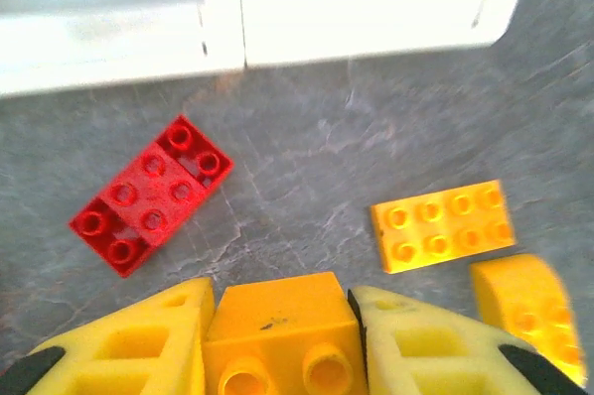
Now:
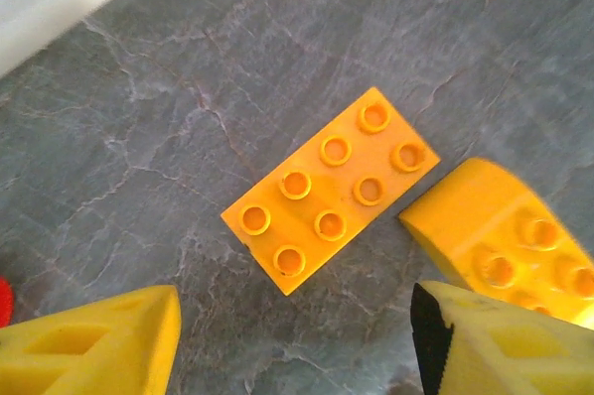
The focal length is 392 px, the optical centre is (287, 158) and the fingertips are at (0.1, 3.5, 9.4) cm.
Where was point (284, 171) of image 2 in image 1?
[427, 200]
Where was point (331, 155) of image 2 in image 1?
[457, 206]
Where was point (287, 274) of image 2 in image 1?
[400, 260]
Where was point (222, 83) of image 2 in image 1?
[405, 127]
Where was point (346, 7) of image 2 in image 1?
[496, 124]
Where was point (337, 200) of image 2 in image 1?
[449, 234]
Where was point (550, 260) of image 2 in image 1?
[557, 333]
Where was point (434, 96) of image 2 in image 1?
[523, 205]
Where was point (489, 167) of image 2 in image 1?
[538, 263]
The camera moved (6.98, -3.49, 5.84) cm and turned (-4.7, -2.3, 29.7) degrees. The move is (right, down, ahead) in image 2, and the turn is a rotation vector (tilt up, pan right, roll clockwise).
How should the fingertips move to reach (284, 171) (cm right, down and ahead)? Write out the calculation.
Same point in image 1: (427, 200)
Lens distortion: small
Corrected for the turn = (427, 200) rotated by (4.7, 2.3, -29.7) degrees = (439, 89)
Shift in x = 439 - 284 = 155 px
Pixels from centre = 439 - 287 = 152 px
Depth = (focal length × move right - pixels from centre × move ahead) / shift = (392 × 6.98 - 152 × 5.84) / 155 = (2736.16 - 887.68) / 155 = 1848.48 / 155 = 11.9 cm
Right of the camera = (x - centre x) × depth / focal length = (284 - 287) × 11.9 / 392 = -0.1 cm
Down from the camera = (y - centre y) × depth / focal length = (171 - 158) × 11.9 / 392 = 0.4 cm
Offset = (right, down, depth) - fingertips = (-0.1, 0.4, 11.9) - (0.1, 3.5, 9.4) = (-0.2, -3.1, 2.5) cm
Is that point where the fingertips would close? no
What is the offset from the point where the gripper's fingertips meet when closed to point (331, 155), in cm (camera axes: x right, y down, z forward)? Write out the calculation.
Same point in image 1: (457, 206)
Lens distortion: small
Corrected for the turn = (457, 206) rotated by (4.7, 2.3, -29.7) degrees = (469, 79)
Shift in x = 469 - 331 = 138 px
Pixels from centre = 469 - 287 = 182 px
Depth = (focal length × move right - pixels from centre × move ahead) / shift = (392 × 6.98 - 182 × 5.84) / 138 = (2736.16 - 1062.88) / 138 = 1673.28 / 138 = 12.1 cm
Right of the camera = (x - centre x) × depth / focal length = (331 - 287) × 12.1 / 392 = 1.4 cm
Down from the camera = (y - centre y) × depth / focal length = (155 - 158) × 12.1 / 392 = -0.1 cm
Offset = (right, down, depth) - fingertips = (1.4, -0.1, 12.1) - (0.1, 3.5, 9.4) = (1.3, -3.6, 2.7) cm
Is that point where the fingertips would close? no
